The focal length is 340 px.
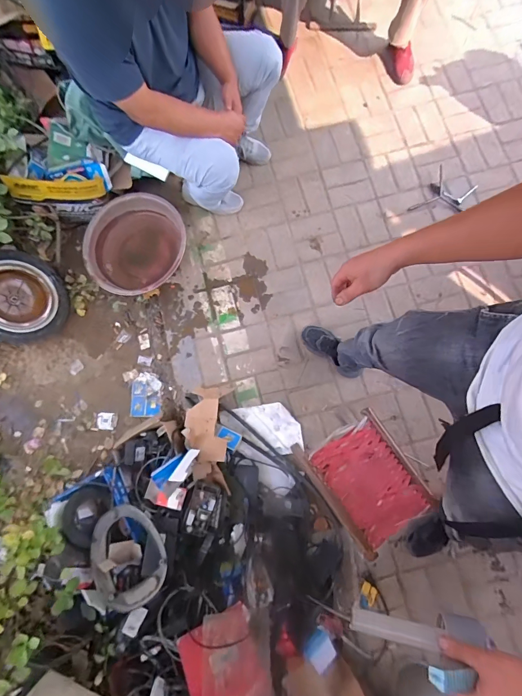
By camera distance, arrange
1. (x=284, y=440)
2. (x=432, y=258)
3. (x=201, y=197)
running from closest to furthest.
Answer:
1. (x=432, y=258)
2. (x=201, y=197)
3. (x=284, y=440)

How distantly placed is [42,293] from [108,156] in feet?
1.83

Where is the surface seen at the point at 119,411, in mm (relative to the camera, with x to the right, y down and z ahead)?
(-544, 245, 1306)

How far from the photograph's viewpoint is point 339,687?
3.462ft

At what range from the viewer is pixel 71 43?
2.736 ft

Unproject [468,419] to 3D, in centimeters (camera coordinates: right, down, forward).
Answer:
(31.0, 10.7, 51.1)

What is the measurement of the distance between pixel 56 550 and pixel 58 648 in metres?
0.29

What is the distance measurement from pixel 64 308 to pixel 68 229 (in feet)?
1.08

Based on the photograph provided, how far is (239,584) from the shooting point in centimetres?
109.2

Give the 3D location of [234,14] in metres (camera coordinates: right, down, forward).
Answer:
(-0.101, -1.273, 1.285)

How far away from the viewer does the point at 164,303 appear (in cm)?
134.6

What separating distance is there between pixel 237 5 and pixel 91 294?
120.7cm

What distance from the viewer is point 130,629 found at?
1.01m

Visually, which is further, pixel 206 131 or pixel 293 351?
pixel 293 351

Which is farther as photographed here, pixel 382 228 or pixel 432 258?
pixel 382 228

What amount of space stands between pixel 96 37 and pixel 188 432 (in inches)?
42.55

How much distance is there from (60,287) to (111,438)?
2.018ft

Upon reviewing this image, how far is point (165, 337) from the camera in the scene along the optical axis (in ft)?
4.38

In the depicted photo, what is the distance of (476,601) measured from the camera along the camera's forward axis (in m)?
1.15

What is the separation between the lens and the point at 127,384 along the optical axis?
1.31 m

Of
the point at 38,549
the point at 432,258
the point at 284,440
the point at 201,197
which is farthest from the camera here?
the point at 284,440

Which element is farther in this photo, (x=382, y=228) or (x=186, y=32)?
(x=382, y=228)

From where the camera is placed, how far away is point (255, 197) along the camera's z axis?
53.82 inches
